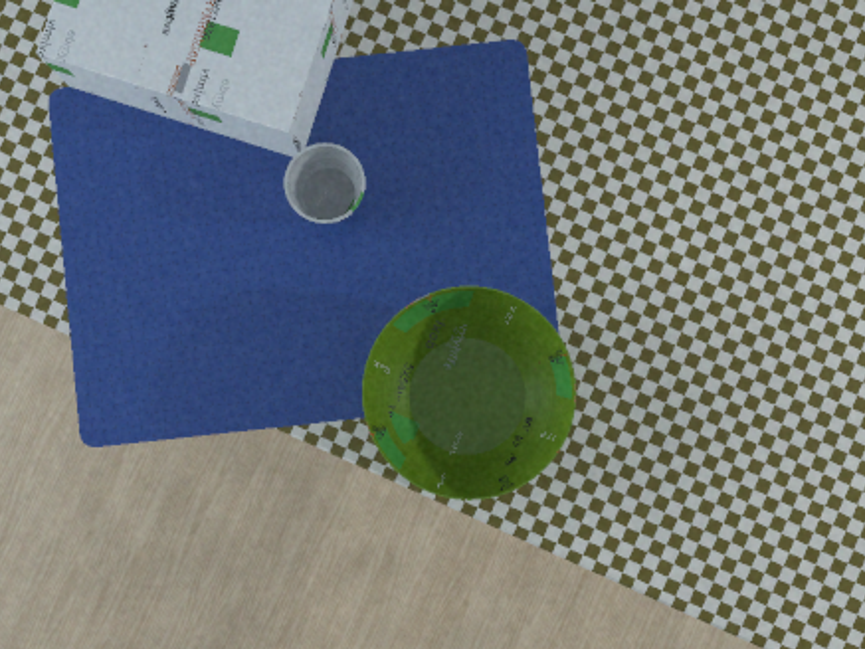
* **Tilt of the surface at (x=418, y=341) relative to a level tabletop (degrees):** 48°
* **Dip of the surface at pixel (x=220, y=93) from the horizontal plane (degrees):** 0°
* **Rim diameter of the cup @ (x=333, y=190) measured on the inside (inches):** 2.1 in
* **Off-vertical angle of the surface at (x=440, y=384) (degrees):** 90°
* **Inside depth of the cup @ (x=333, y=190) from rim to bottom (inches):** 1.6 in
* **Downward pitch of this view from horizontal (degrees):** 84°
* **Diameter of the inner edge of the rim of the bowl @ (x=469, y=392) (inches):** 5.7 in
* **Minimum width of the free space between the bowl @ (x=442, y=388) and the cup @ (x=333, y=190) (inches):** 3.1 in
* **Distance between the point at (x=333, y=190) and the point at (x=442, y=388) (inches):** 6.5 in
